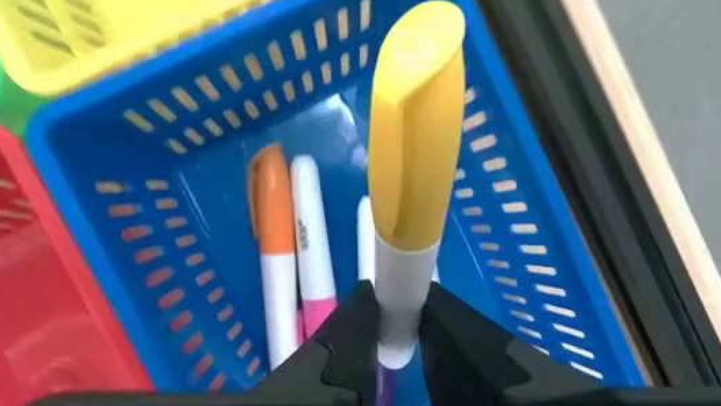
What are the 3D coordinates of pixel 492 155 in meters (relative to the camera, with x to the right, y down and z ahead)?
(0.039, -0.014, 0.131)

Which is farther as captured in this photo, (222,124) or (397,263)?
(222,124)

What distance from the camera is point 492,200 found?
0.143m

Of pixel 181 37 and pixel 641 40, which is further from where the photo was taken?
pixel 641 40

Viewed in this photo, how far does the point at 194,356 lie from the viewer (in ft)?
0.399

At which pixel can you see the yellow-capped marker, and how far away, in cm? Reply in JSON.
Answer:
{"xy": [410, 164], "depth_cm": 6.7}

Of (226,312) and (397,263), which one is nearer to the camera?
(397,263)

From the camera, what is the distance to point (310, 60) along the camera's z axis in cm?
13.7

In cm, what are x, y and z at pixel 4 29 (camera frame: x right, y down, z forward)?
(-8.6, -4.2, 10.6)

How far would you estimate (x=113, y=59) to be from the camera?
4.17 inches

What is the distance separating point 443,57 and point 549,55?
4.74 inches

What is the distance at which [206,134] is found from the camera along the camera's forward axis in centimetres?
15.0

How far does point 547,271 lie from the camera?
13.2cm

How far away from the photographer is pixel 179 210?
15.2 cm

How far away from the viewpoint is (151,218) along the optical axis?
13.3cm

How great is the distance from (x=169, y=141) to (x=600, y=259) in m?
0.160

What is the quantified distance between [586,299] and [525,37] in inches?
3.65

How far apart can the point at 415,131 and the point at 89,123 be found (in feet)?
0.297
